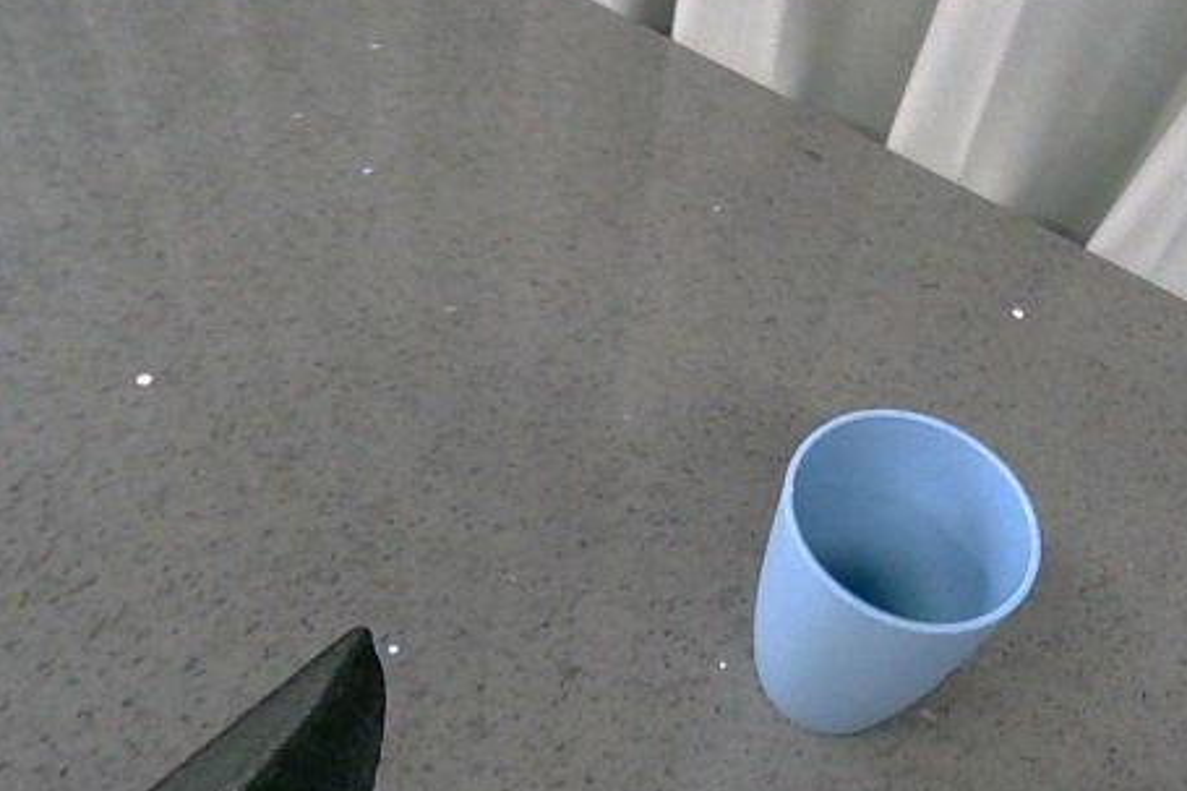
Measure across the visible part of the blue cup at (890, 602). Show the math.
Real size ≈ 10.5 cm
Edge pixels: (859, 730), (936, 421)
Size in the image = √((936 - 859)² + (730 - 421)²) = 318 px
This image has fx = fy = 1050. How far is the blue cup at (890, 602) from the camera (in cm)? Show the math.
Distance from the camera = focal length · real size / size in the image = 1050 · 10.5 / 318 = 34.7 cm
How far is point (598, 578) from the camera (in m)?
0.39
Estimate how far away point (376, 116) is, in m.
0.55
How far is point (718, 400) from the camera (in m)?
0.45
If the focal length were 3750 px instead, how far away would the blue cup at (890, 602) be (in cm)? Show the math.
Distance from the camera = focal length · real size / size in the image = 3750 · 10.5 / 318 = 123.8 cm
